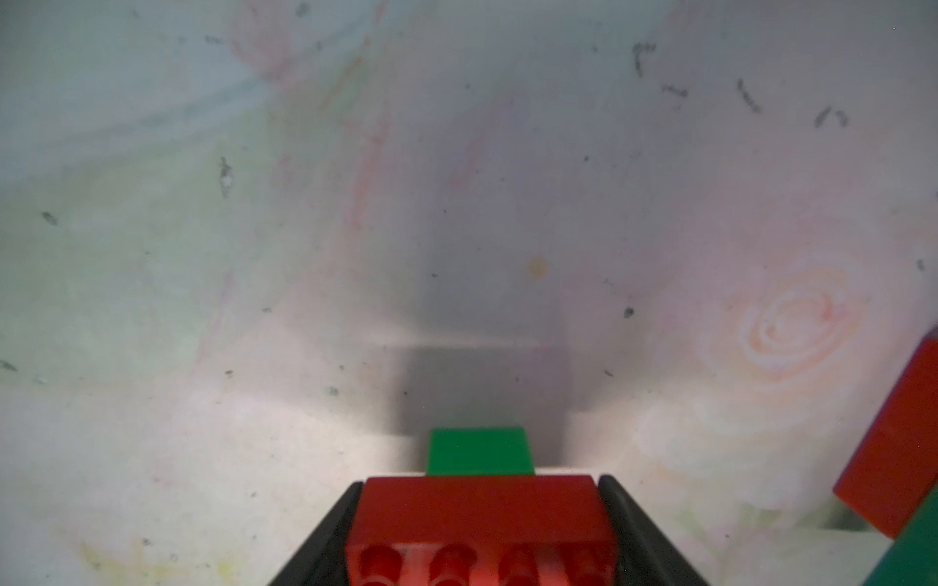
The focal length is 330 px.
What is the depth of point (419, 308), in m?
0.099
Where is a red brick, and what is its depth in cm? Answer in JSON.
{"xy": [476, 502], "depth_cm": 8.1}
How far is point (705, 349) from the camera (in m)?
0.108
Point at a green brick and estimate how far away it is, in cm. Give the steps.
Location: (479, 452)
Opposite edges: (428, 453), (529, 450)
Size in the image = sqrt((529 - 428)^2 + (453 - 450)^2) = 101 px
Actual size: about 3.2 cm
Distance = focal length * actual size / size in the image = 330 * 3.2 / 101 = 10.5 cm
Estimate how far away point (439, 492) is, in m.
0.083
